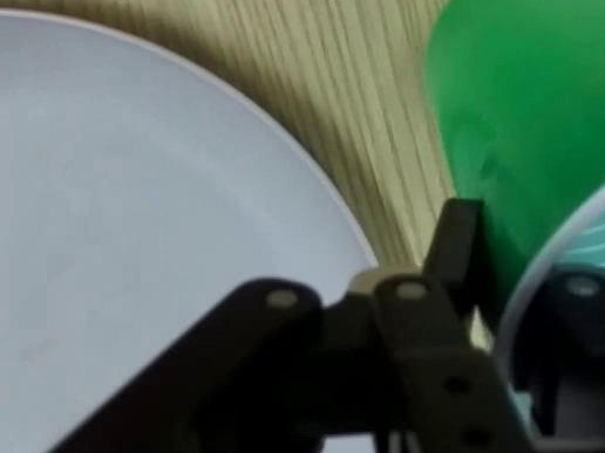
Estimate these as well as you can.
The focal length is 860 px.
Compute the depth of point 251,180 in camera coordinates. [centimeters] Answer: 28.1 cm.
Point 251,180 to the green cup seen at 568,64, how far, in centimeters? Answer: 14.0 cm.
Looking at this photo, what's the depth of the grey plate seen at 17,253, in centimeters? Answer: 30.0 cm.
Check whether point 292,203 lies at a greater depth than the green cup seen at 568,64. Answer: Yes.
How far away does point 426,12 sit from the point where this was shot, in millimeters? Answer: 262 mm.
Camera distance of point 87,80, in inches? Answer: 10.8 in.
